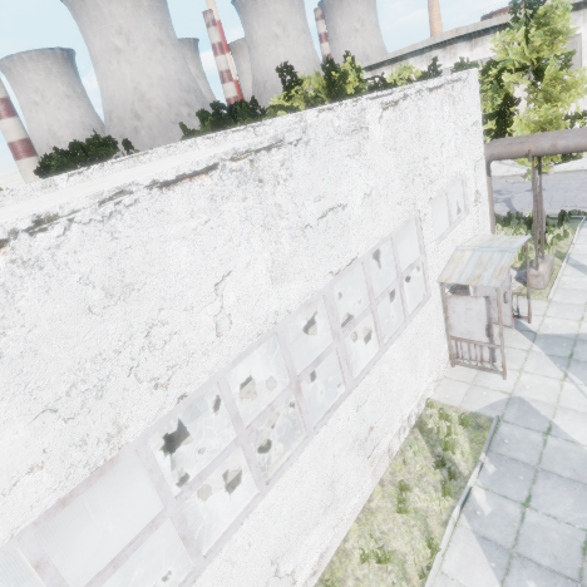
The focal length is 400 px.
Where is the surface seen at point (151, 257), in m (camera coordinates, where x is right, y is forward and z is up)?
(-1.70, 4.77, 0.45)

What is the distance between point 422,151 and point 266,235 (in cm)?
572

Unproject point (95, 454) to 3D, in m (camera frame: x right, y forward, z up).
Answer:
(-2.18, 4.63, -1.75)

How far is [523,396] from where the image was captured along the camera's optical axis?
10.8 m

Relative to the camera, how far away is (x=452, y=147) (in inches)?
434

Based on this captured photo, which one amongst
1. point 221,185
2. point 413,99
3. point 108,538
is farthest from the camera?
point 108,538

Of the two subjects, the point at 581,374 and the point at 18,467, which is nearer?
the point at 18,467

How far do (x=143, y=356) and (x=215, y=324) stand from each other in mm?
1068

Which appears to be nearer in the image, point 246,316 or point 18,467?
point 18,467

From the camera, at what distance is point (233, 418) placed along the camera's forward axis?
6150 millimetres

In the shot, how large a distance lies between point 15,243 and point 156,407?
2.48 metres

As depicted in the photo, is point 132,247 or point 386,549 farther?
point 386,549

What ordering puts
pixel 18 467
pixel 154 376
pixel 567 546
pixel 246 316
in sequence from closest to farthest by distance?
1. pixel 18 467
2. pixel 154 376
3. pixel 246 316
4. pixel 567 546

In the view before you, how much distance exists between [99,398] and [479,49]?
36606mm

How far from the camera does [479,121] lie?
12452 millimetres

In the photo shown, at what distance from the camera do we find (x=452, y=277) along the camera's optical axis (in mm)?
10904

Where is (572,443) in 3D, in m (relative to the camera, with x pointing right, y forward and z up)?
(6.20, 9.31, -3.26)

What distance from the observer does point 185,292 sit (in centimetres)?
518

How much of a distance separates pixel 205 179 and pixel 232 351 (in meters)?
2.46

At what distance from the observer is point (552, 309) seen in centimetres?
1361

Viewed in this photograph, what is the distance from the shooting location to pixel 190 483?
5.75 meters

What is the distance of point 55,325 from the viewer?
4111 mm

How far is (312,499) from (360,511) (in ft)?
6.47
